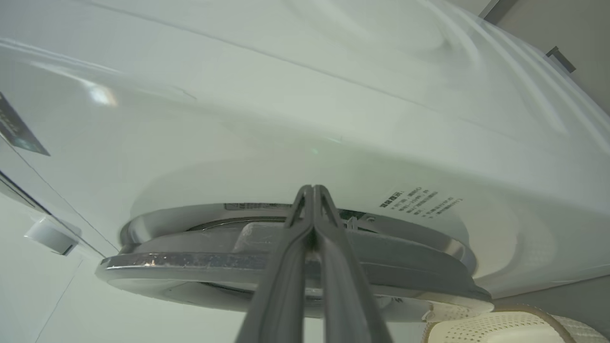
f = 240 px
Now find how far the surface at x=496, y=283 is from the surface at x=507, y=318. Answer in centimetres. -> Around 13.4 centimetres.
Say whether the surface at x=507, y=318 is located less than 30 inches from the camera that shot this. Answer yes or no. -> Yes
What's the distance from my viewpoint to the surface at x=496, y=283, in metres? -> I'd estimate 0.300 metres.
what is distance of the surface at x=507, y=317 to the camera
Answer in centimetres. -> It's about 36.0 centimetres away.
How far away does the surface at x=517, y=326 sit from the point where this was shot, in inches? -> Roughly 15.2 inches.
